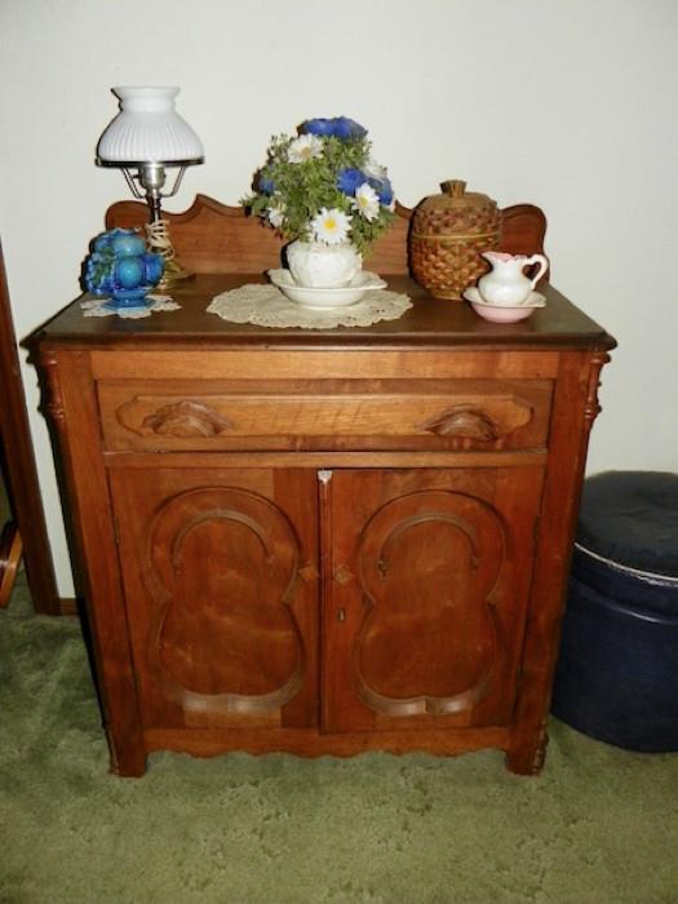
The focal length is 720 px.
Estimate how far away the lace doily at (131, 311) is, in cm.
140.1
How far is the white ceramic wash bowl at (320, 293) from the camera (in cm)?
140.2
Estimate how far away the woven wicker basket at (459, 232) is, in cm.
147.3
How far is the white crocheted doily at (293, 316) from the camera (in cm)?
139.7
